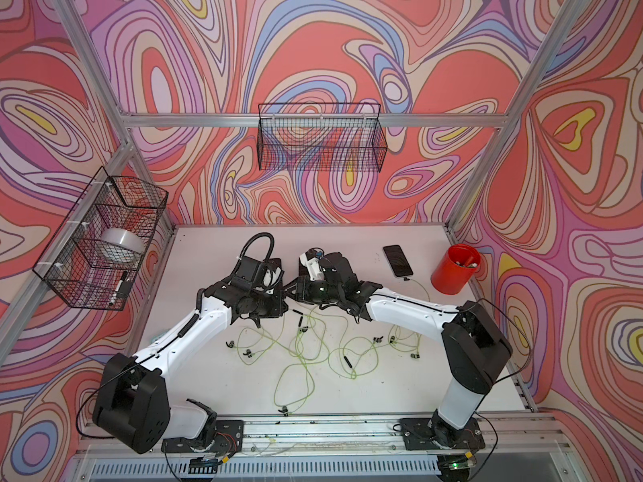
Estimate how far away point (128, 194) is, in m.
0.98
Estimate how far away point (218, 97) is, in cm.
87.9
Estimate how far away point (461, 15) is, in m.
0.74
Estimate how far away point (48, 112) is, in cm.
66.4
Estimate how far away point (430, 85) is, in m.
0.85
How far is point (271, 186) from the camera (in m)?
1.13
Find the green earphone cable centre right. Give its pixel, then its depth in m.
(343, 347), 0.899 m
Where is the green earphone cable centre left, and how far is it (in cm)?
(291, 410), 79.6 cm
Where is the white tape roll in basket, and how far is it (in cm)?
(125, 238), 75.4 cm
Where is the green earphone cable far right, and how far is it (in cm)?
(414, 353), 88.6 cm
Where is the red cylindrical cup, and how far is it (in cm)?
(459, 262), 101.3 cm
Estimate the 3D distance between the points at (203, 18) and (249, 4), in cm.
12.0
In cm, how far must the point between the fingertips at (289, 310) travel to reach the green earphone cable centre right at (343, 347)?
21.8
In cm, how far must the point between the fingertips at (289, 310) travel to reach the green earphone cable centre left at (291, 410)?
26.6
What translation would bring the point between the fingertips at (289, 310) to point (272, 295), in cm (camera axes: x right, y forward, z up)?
-4.1, -7.7, 5.4
